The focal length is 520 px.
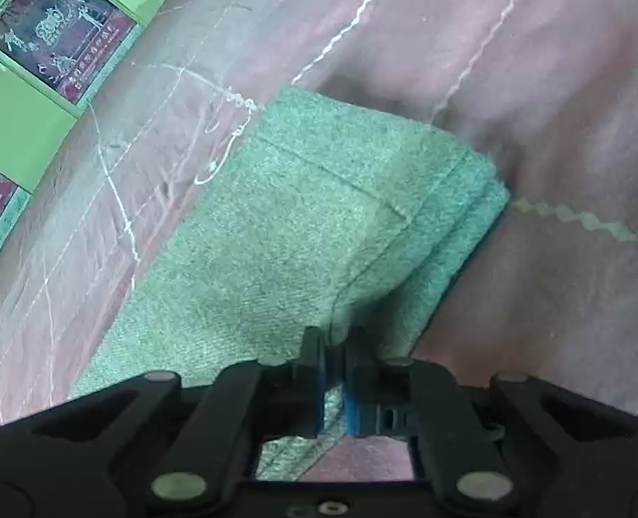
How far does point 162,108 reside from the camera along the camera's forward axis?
0.450 metres

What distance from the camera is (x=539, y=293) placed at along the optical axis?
0.375 ft

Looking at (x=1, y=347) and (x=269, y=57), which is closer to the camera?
(x=269, y=57)

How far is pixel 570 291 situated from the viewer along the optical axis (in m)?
0.108

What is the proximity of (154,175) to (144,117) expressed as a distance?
14.4 centimetres

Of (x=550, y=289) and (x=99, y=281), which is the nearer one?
(x=550, y=289)

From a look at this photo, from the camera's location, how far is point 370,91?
8.49 inches

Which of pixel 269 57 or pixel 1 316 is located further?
pixel 1 316

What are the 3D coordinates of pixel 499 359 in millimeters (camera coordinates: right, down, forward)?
(41, 24, 114)

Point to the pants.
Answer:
(318,218)

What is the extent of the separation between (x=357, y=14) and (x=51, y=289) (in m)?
0.357

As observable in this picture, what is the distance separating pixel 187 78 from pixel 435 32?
306 millimetres

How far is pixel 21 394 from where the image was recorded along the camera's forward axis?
0.359m

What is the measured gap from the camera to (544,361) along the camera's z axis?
0.345 ft

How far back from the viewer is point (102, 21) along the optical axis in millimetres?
1648

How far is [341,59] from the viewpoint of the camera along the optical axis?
25.4 cm

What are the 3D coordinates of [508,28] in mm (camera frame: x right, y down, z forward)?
(70, -84, 170)
